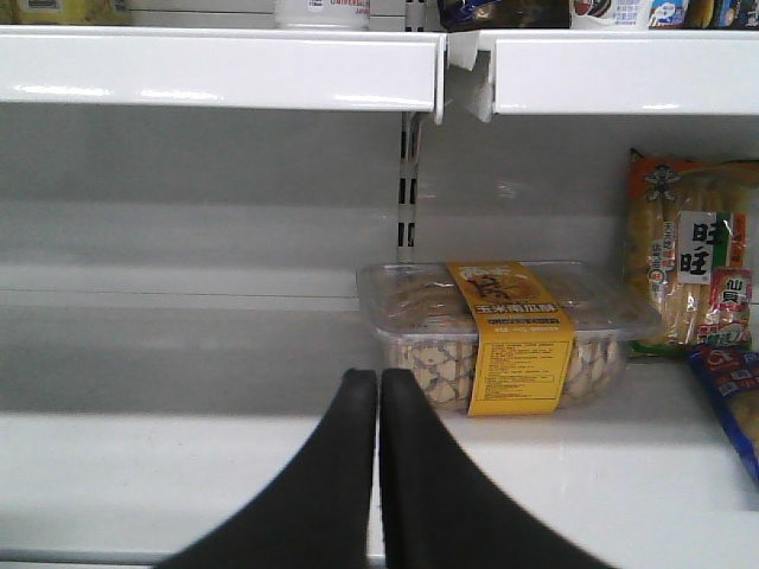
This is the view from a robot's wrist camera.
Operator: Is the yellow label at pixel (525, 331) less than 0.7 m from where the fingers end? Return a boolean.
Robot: true
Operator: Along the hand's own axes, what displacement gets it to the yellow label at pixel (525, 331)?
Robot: 0.114 m right / 0.134 m down / 0.295 m forward
